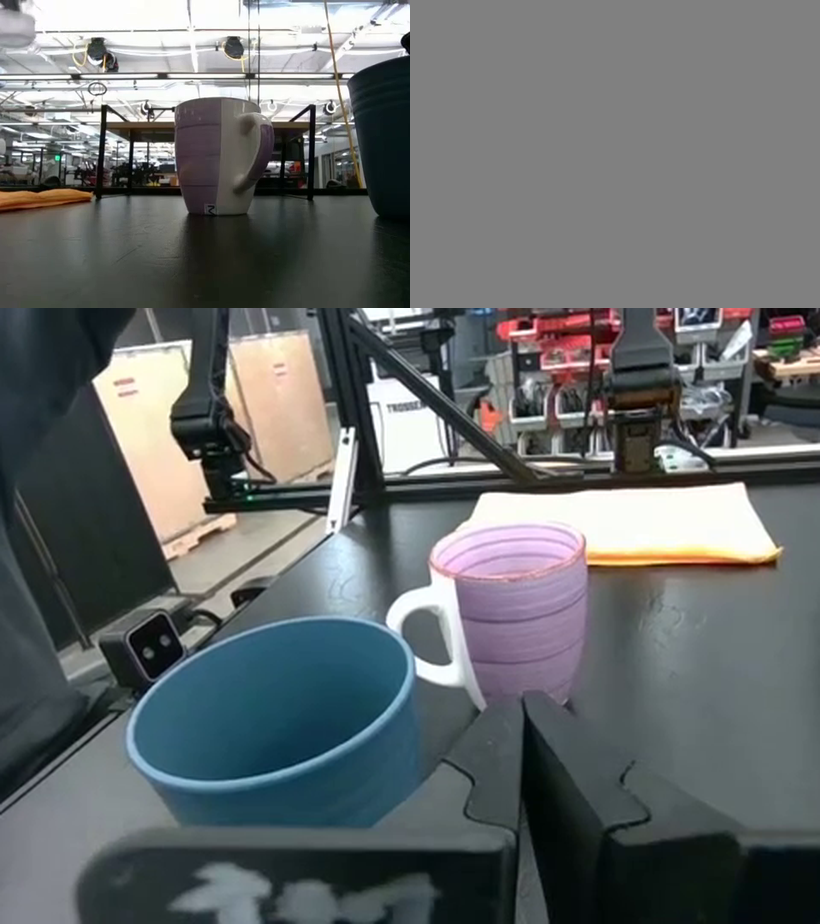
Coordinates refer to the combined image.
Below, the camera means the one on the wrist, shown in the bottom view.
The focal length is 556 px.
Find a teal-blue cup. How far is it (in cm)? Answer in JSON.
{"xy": [282, 736], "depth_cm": 21.1}
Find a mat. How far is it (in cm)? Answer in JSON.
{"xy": [633, 522], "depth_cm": 55.2}
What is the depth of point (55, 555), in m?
2.097
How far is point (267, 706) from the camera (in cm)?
20.6
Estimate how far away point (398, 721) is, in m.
0.155
